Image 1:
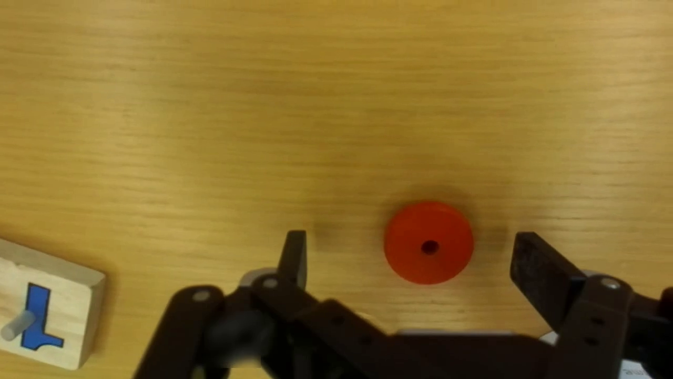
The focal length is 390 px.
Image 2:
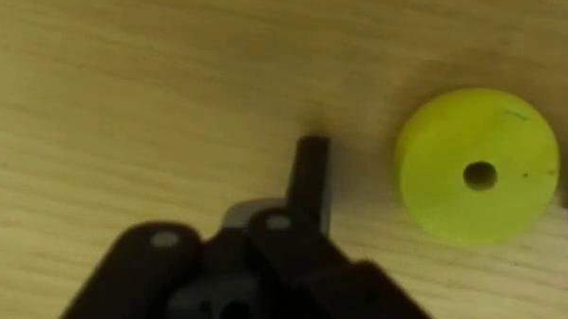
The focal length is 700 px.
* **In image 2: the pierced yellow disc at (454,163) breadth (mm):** 36
